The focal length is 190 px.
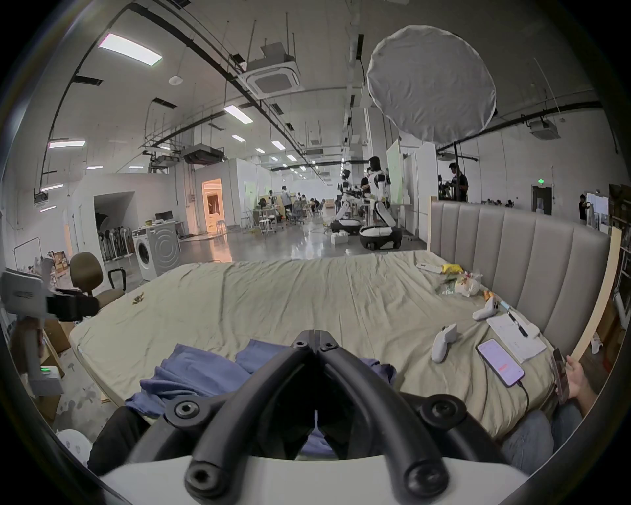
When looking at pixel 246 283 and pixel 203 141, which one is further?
pixel 203 141

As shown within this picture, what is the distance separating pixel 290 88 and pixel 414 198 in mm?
3351

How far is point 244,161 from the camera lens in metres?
6.815

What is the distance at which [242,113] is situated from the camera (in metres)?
3.643

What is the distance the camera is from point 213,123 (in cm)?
547.4

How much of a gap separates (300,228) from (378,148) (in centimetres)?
370.5

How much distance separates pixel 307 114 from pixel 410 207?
584.0 cm

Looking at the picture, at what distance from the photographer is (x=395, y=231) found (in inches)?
111.78

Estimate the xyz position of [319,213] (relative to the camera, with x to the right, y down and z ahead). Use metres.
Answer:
(0.133, -1.501, 6.975)

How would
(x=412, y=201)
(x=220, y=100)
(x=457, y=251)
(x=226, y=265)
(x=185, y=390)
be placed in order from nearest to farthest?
1. (x=185, y=390)
2. (x=457, y=251)
3. (x=226, y=265)
4. (x=412, y=201)
5. (x=220, y=100)

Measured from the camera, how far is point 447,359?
13.25 inches

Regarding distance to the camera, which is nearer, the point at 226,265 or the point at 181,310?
the point at 181,310

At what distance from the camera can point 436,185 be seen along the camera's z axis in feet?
7.473

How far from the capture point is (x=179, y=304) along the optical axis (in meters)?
0.683

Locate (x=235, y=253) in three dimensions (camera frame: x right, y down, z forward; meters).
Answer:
(-1.693, 0.025, 3.721)

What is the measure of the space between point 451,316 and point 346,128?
791.6 cm

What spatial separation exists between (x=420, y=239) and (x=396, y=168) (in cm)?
170.0

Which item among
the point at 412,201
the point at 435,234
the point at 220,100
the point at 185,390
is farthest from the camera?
the point at 220,100

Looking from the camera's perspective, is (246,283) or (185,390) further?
(246,283)

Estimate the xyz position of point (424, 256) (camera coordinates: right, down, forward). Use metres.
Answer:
(0.687, 0.022, 1.050)

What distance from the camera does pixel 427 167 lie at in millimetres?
2486

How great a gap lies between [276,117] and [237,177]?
2735mm

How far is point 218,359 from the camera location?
0.399 meters
